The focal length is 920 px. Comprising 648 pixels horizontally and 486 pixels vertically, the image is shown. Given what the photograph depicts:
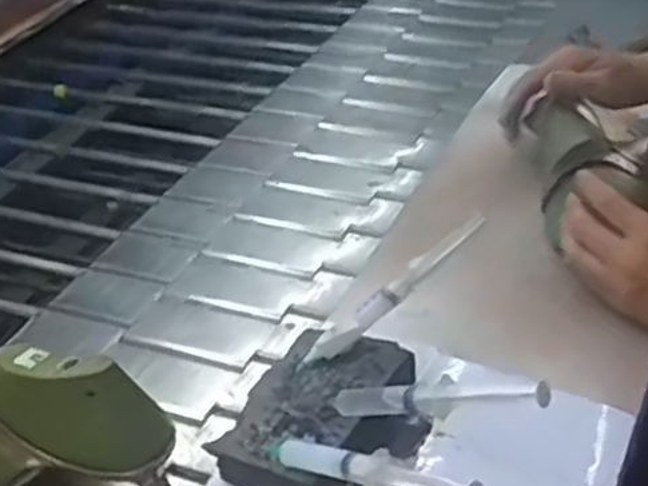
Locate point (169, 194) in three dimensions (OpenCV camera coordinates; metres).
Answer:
(-0.165, -0.051, 1.021)

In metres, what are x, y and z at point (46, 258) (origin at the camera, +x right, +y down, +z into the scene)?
(-0.272, 0.017, 0.943)

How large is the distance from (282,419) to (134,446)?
0.317 feet

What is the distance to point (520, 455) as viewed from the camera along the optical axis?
1.936ft

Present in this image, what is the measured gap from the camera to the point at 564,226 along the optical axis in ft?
2.283

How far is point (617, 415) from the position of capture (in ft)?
1.971

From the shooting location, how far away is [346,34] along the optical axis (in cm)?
132.0

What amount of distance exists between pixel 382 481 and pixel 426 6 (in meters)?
1.004

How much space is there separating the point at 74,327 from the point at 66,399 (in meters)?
0.262

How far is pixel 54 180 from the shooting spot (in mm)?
1087

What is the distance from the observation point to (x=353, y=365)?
0.631 m

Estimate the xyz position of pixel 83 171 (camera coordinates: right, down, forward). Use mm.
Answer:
(-273, -80, 1097)

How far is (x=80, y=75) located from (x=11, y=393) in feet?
2.670

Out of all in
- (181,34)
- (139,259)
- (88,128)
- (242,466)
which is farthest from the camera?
(181,34)

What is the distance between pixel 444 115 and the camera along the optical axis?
1.113 m

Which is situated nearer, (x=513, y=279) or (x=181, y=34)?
(x=513, y=279)

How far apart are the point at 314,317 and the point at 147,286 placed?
0.177m

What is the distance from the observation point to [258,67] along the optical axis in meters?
1.262

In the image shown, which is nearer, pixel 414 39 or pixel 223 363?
pixel 223 363

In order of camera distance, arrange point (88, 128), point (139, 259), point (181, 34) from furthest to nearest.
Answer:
point (181, 34)
point (88, 128)
point (139, 259)

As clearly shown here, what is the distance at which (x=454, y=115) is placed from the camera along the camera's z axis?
1113 millimetres

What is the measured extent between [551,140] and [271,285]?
28.5cm

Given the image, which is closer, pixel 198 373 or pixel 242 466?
pixel 242 466
